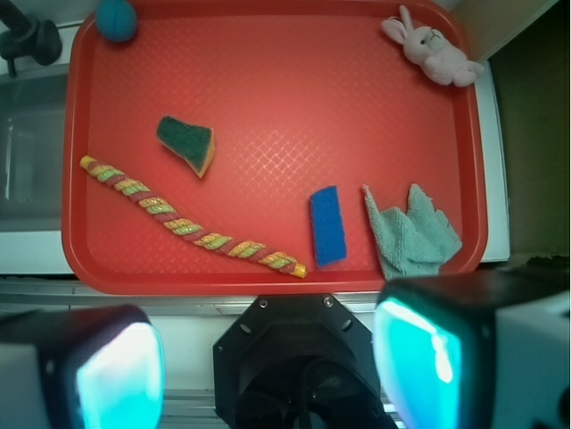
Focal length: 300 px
### How far from the camera would you say pixel (x=193, y=106) is?
around 11.7 inches

### How far back from the lens is pixel (x=359, y=39)?
around 12.0 inches

### Compute the depth of pixel (x=283, y=291) in camera coordinates.
around 10.6 inches

